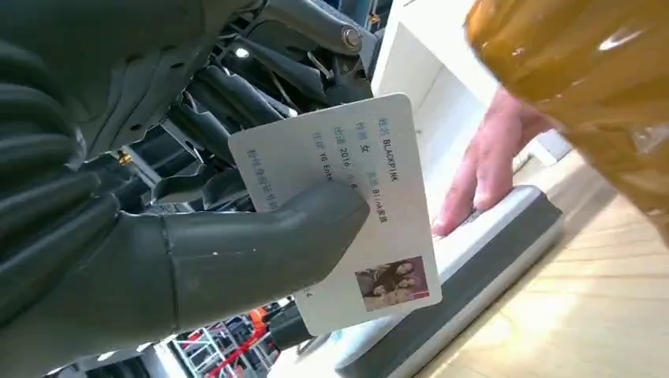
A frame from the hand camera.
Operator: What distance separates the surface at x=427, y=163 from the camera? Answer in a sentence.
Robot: From the lens, the surface at x=427, y=163 is about 33.7 inches away.
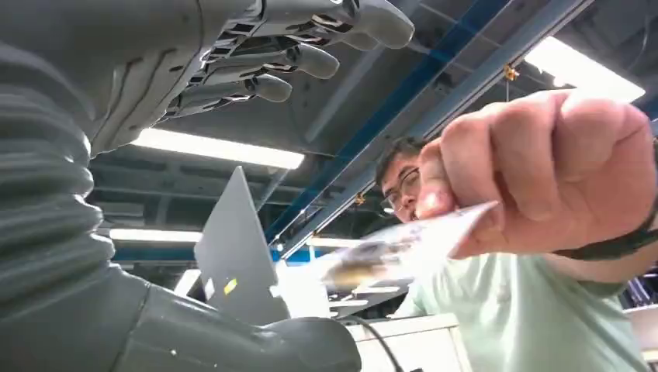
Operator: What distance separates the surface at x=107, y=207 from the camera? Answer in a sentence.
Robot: From the lens, the surface at x=107, y=207 is about 124.4 inches away.
